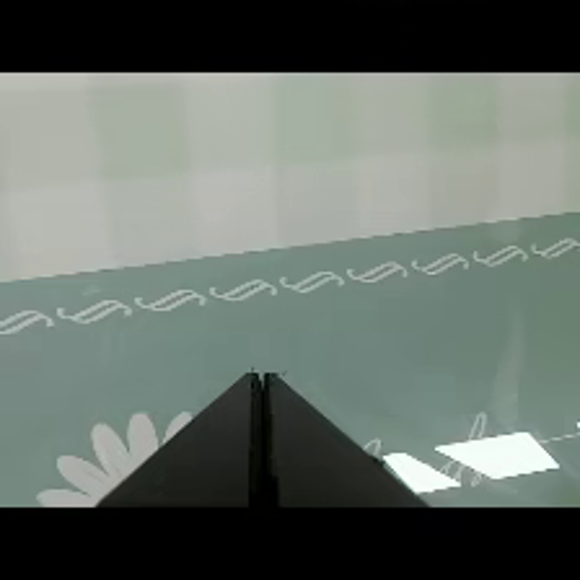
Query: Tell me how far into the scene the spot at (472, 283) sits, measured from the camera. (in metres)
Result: The spot at (472, 283) sits about 0.328 m away.
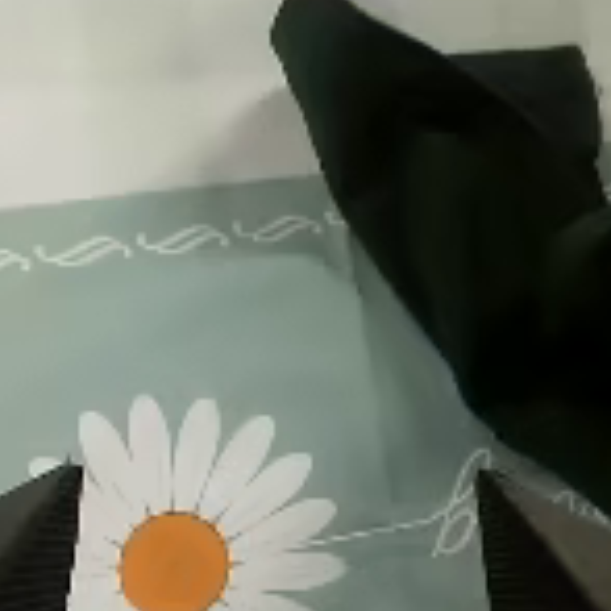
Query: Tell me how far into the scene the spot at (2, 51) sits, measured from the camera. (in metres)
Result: The spot at (2, 51) sits about 0.348 m away.
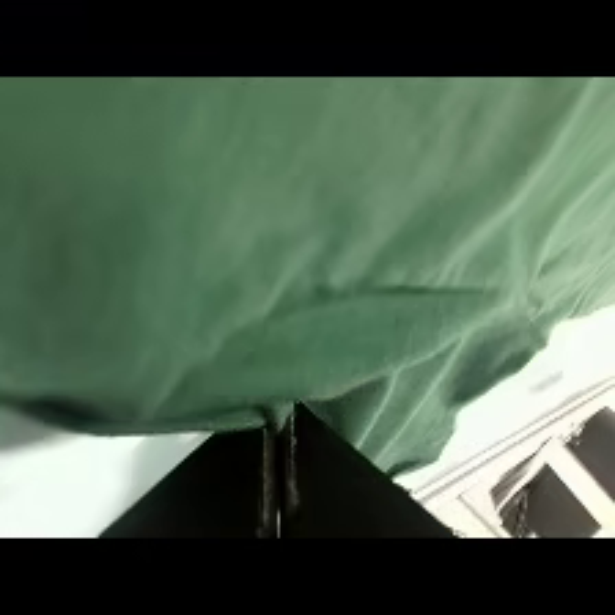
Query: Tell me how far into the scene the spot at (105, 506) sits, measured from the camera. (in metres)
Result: The spot at (105, 506) sits about 0.167 m away.
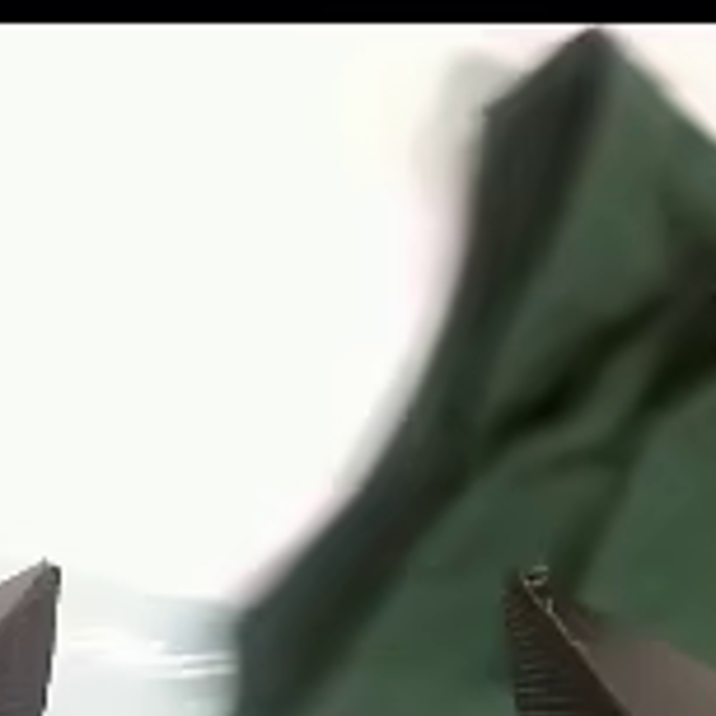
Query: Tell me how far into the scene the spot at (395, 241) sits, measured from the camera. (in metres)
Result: The spot at (395, 241) sits about 0.307 m away.
